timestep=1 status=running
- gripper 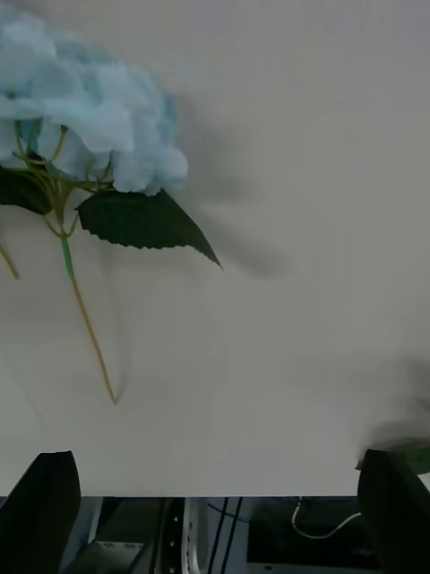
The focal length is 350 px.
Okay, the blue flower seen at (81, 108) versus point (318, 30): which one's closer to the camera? In the depth comparison of the blue flower seen at (81, 108) and point (318, 30), the closer one is the blue flower seen at (81, 108).
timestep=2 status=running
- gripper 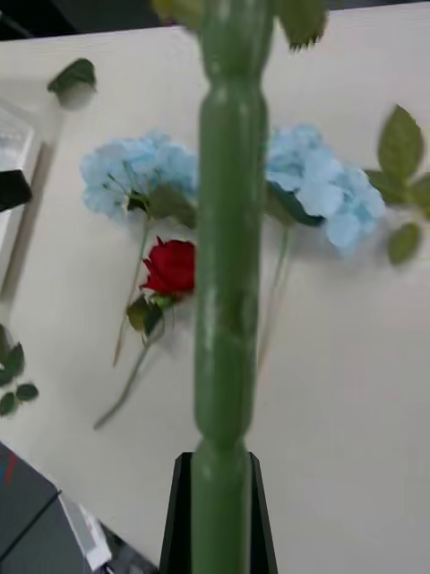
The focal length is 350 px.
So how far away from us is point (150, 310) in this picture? In camera coordinates, point (150, 310) has a depth of 43.7 centimetres.
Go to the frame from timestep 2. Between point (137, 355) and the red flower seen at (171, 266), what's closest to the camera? Of the red flower seen at (171, 266) and point (137, 355), the one nearer the lens is the red flower seen at (171, 266).
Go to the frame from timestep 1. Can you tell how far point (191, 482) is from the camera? From where the picture was taken, point (191, 482) is about 35.6 centimetres away.
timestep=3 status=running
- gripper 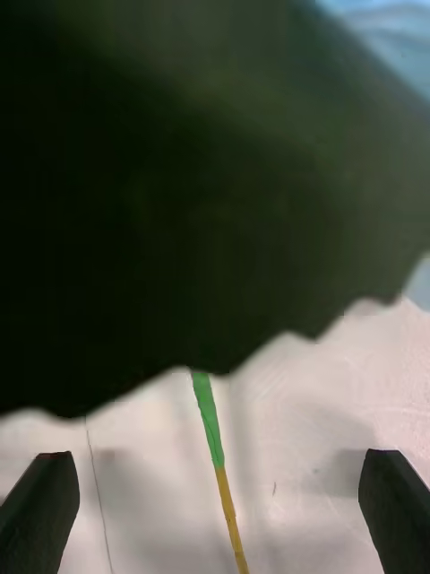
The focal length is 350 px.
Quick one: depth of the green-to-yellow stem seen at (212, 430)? The green-to-yellow stem seen at (212, 430) lies at roughly 10.7 centimetres from the camera.
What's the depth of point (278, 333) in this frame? The camera depth at point (278, 333) is 10.4 centimetres.
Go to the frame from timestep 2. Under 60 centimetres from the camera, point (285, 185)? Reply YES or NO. YES
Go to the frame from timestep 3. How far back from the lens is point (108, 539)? Point (108, 539) sits 11.2 centimetres from the camera.
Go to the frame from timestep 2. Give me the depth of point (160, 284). The distance between the camera and point (160, 284) comes out to 41.1 centimetres.
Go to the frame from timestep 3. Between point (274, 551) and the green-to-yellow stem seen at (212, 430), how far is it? The actual distance between the green-to-yellow stem seen at (212, 430) and point (274, 551) is close to 4.0 centimetres.
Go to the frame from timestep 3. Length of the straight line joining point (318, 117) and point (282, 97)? Point (318, 117) and point (282, 97) are 1.2 centimetres apart.
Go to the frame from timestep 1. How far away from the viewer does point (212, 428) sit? From the look of it, point (212, 428) is 32.1 centimetres from the camera.
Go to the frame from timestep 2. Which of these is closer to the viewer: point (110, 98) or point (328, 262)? Of point (110, 98) and point (328, 262), the camera is closer to point (328, 262).
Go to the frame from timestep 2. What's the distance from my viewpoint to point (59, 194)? The range from the camera to point (59, 194) is 59.8 centimetres.
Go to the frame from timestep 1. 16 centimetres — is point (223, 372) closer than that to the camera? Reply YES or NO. NO
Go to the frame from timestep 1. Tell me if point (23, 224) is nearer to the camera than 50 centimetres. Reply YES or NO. YES
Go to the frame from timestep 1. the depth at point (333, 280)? Point (333, 280) sits 24.5 centimetres from the camera.
